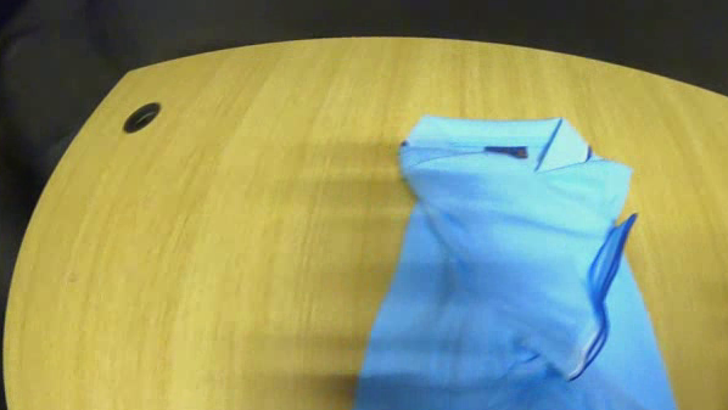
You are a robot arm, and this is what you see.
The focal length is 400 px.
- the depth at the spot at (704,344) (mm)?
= 194
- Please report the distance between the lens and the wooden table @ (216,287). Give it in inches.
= 11.8
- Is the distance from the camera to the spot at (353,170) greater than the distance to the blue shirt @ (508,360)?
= Yes.
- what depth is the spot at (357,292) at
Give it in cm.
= 27.7
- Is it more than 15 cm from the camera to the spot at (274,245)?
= Yes.
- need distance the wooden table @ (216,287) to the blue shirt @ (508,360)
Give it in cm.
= 23.5
